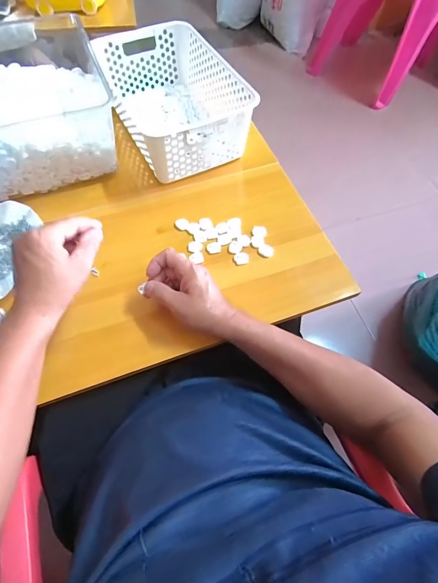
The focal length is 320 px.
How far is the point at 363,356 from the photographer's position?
3.394 feet

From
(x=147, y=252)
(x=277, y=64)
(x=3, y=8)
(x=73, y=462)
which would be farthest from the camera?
(x=277, y=64)

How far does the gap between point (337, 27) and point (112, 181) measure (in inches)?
61.98

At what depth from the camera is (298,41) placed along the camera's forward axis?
167.7cm

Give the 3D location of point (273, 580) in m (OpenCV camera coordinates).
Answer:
(0.032, 0.173, 0.193)

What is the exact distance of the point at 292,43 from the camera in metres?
1.707

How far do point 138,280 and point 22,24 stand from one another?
0.862 meters

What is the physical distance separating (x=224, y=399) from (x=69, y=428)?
0.212m

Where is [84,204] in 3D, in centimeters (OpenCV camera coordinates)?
(-23.4, -15.2, 56.0)

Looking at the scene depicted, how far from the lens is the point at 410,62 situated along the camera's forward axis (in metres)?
1.304

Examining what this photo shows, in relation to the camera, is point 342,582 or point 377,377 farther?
point 377,377

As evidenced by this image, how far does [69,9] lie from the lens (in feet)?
2.781

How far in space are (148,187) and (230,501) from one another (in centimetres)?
50.7

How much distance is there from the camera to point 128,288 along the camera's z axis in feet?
1.592

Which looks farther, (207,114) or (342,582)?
(207,114)

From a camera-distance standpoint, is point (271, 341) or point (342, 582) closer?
point (342, 582)

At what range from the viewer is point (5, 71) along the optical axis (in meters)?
0.537

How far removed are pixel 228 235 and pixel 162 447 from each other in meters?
0.329

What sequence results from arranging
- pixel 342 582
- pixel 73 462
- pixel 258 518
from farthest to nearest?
pixel 73 462 → pixel 258 518 → pixel 342 582

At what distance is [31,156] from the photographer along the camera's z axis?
49.0 centimetres

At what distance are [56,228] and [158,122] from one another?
422 mm

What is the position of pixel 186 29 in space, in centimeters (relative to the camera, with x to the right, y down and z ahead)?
(-6.3, -51.5, 63.3)

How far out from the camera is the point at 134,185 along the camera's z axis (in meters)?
0.584
